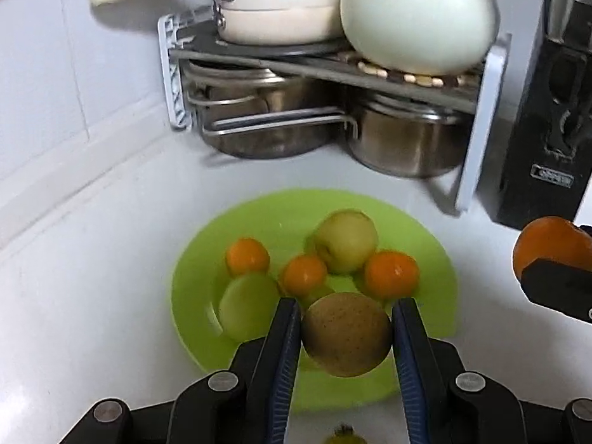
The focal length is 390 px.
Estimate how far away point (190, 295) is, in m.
0.272
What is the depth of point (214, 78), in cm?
38.7
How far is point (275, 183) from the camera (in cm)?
42.3
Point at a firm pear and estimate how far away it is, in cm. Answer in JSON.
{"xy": [346, 335], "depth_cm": 10.8}
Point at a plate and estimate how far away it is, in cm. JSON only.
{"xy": [198, 260], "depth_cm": 30.0}
